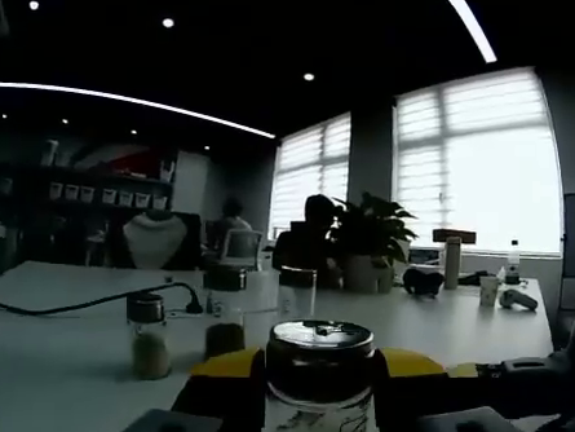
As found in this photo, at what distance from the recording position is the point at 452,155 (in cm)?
218.3

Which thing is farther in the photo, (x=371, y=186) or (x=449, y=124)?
(x=371, y=186)

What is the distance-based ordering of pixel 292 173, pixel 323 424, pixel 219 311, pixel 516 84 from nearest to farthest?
pixel 323 424
pixel 219 311
pixel 516 84
pixel 292 173

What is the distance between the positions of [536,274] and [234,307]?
88.86 inches

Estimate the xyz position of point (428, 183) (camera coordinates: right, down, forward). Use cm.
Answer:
(135.6, -33.8, 238.1)

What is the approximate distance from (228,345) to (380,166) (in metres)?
2.826

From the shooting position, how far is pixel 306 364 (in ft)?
0.274

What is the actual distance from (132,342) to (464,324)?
0.605 metres

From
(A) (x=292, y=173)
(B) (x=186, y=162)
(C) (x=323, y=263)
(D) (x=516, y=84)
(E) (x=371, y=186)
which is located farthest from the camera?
(B) (x=186, y=162)

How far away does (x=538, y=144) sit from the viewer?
4.857 ft

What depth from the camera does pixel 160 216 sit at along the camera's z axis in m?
1.157

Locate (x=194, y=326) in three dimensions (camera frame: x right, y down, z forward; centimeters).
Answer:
(-16.5, 18.6, 42.3)

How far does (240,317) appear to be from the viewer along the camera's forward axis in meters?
0.308

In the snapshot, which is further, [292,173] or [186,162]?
[186,162]

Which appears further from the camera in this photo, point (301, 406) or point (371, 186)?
point (371, 186)

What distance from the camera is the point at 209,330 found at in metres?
0.299

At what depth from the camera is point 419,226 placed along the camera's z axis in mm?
2400

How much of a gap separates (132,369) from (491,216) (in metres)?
2.475

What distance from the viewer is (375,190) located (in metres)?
2.836

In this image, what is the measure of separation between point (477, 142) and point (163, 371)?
2.677 meters

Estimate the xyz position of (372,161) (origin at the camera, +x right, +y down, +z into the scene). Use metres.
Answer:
(0.944, -0.627, 2.909)

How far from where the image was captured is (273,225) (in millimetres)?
4402

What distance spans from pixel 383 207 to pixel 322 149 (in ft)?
9.508
